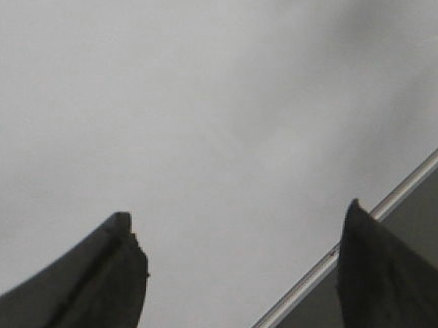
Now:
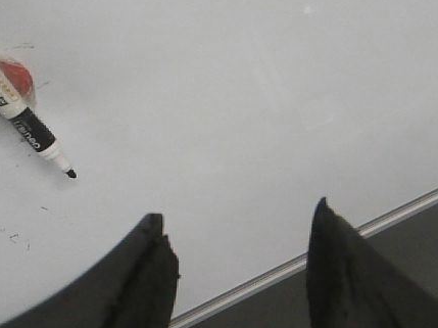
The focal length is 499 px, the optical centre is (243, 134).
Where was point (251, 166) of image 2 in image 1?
[198, 217]
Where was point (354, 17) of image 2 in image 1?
[253, 40]
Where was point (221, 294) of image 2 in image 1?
out of view
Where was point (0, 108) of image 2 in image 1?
out of view
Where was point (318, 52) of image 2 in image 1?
[228, 84]
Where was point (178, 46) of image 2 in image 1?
[78, 117]
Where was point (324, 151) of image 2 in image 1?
[269, 181]
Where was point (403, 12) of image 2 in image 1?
[300, 23]
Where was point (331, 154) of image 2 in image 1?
[277, 182]
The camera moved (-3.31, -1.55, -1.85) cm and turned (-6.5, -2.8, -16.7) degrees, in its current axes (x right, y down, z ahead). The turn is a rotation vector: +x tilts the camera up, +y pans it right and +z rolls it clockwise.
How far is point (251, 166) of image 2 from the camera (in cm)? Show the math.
Same point in image 1: (198, 217)
Lens distortion: small
Without the rotation = (198, 217) rotated by (6.5, 2.8, 16.7) degrees = (209, 148)
Parallax in x = 209 − 251 = -42 px
Pixels from centre = 209 − 243 = -34 px
Depth = (focal length × move right − pixels from centre × move ahead) ÷ parallax = (499 × (-3.31) − (-34) × (-1.85)) ÷ (-42) = (-1651.69 − 62.9) ÷ (-42) = -1714.59 ÷ (-42) = 40.8 cm
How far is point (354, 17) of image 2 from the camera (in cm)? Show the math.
Same point in image 1: (253, 40)
Lens distortion: small
Without the rotation = (253, 40) rotated by (6.5, 2.8, 16.7) degrees = (314, -9)
Parallax in x = 314 − 354 = -40 px
Pixels from centre = 314 − 243 = 71 px
Depth = (focal length × move right − pixels from centre × move ahead) ÷ parallax = (499 × (-3.31) − 71 × (-1.85)) ÷ (-40) = (-1651.69 − (-131.35)) ÷ (-40) = -1520.34 ÷ (-40) = 38.0 cm
